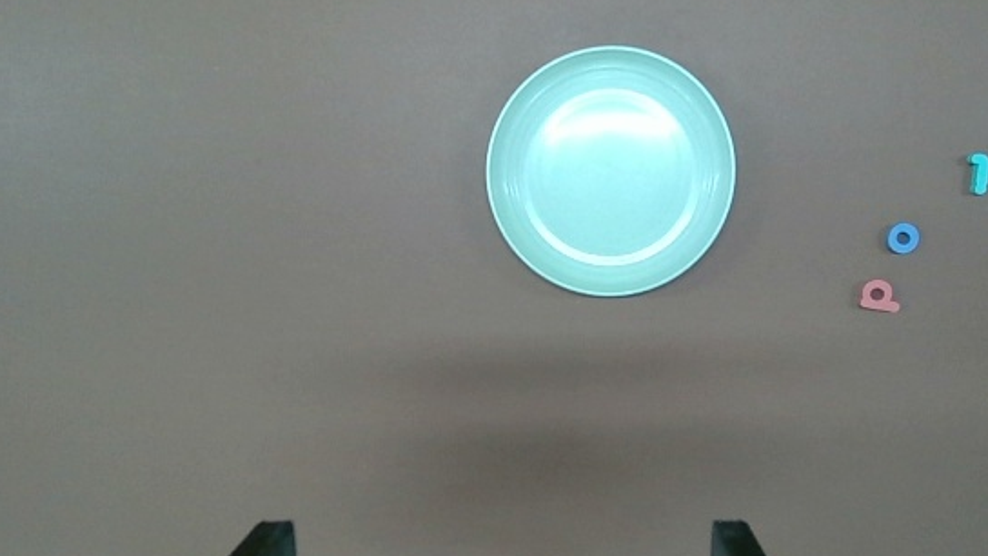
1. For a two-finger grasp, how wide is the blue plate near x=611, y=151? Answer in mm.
197 millimeters
